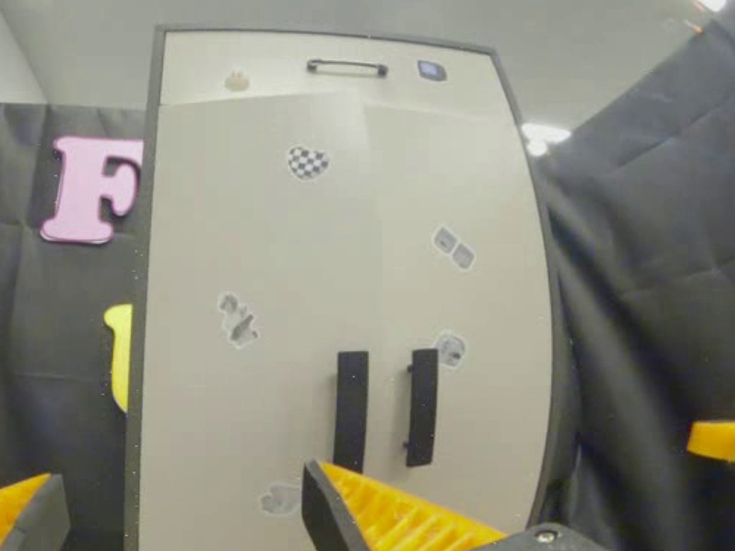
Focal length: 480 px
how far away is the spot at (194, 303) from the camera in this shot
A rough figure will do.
About 15 in.
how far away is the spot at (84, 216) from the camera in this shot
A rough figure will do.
About 35 in.
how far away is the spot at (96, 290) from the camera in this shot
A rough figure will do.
About 34 in.
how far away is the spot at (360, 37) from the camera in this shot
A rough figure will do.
About 20 in.
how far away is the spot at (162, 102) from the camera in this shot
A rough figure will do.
About 16 in.
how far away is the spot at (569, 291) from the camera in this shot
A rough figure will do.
About 23 in.
